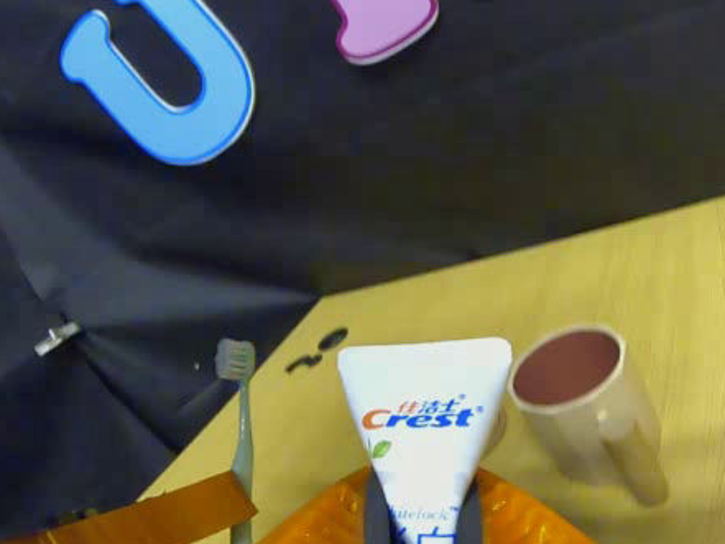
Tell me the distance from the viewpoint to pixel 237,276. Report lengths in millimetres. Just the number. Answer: 919
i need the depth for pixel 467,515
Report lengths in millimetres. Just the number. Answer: 109
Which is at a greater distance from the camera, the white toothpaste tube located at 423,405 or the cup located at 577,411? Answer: cup
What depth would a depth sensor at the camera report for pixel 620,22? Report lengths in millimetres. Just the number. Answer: 386
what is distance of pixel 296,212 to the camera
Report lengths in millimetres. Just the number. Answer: 750
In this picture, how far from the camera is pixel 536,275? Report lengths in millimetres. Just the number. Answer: 575
